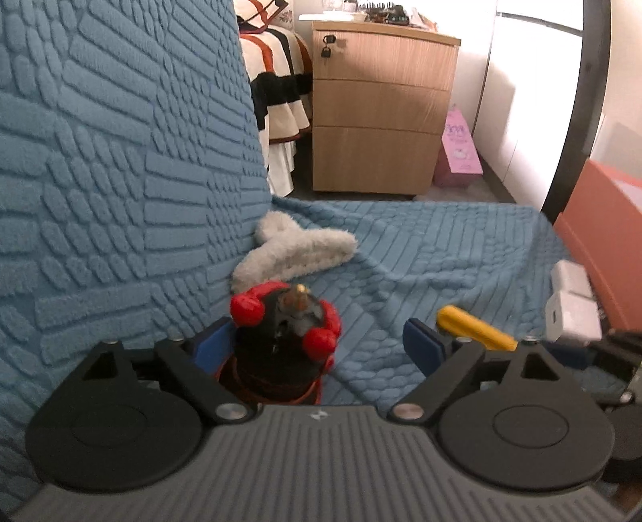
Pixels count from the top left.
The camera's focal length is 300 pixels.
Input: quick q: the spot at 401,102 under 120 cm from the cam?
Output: Yes.
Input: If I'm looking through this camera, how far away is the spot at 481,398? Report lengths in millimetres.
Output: 59 mm.
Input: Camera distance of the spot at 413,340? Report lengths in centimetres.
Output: 13.0 cm.
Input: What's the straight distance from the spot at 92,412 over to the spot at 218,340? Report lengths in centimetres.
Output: 7.6 cm.
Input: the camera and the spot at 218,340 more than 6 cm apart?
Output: Yes.
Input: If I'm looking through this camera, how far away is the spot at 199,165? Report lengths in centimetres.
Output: 17.8 cm.
